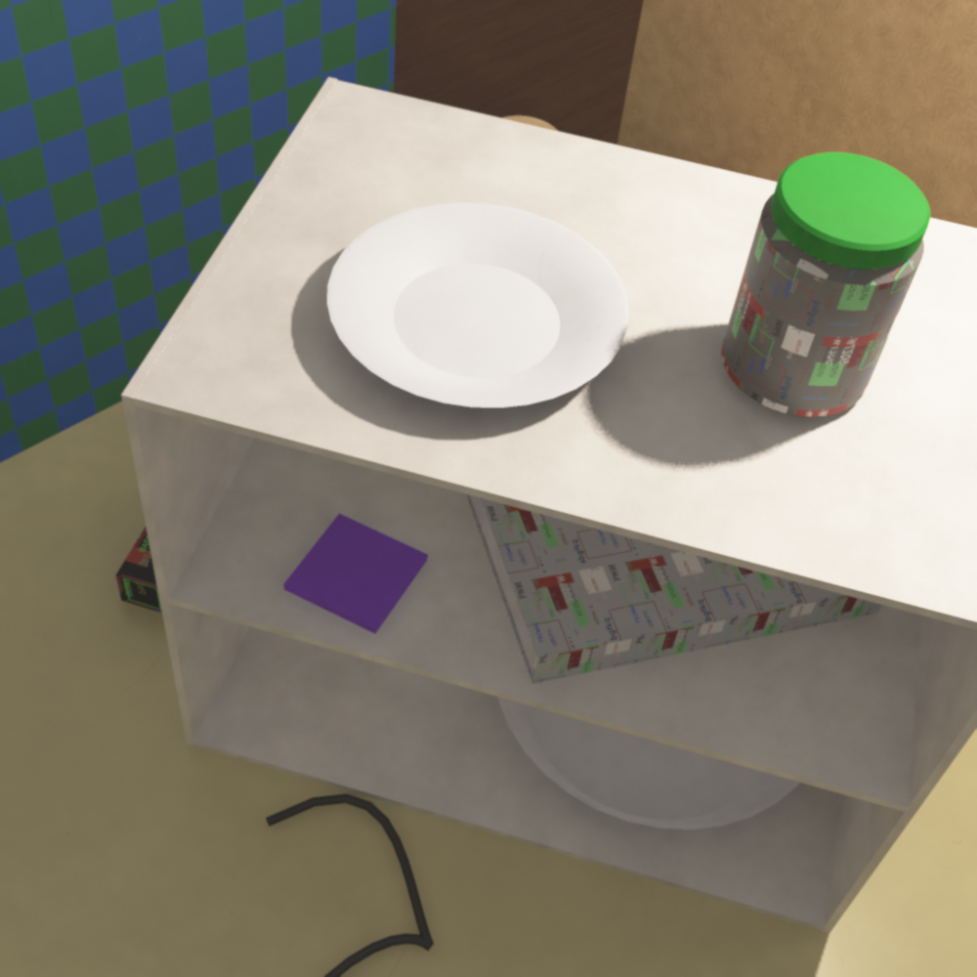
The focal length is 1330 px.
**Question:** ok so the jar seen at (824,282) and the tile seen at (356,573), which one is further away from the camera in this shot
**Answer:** tile

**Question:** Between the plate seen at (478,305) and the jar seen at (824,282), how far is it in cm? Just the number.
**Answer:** 19.2

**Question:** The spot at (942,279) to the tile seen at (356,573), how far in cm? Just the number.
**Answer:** 38.8

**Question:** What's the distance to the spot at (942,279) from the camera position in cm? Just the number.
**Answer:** 77.3

